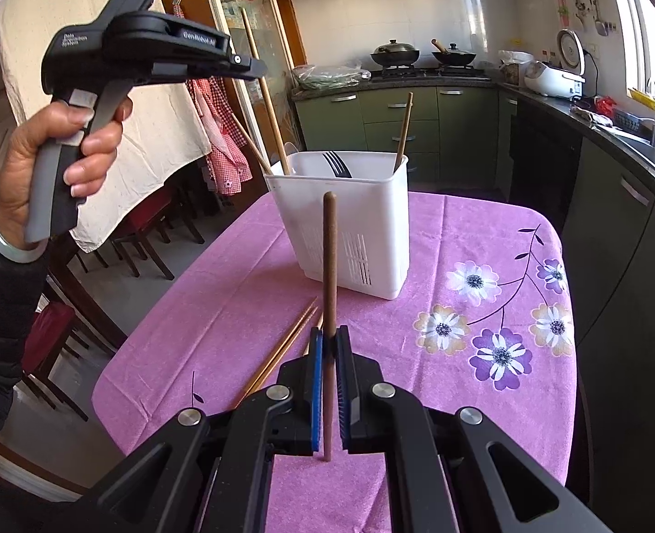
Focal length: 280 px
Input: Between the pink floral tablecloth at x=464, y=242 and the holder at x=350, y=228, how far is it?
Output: about 20.2 centimeters
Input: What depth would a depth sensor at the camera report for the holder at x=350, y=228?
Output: about 27.6 centimeters
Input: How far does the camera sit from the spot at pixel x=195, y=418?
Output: about 6.6 centimeters
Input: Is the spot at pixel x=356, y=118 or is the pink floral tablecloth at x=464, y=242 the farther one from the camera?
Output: the spot at pixel x=356, y=118
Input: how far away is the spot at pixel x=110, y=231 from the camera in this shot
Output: about 78.2 centimeters
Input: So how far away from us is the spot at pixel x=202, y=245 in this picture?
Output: about 194.0 centimeters
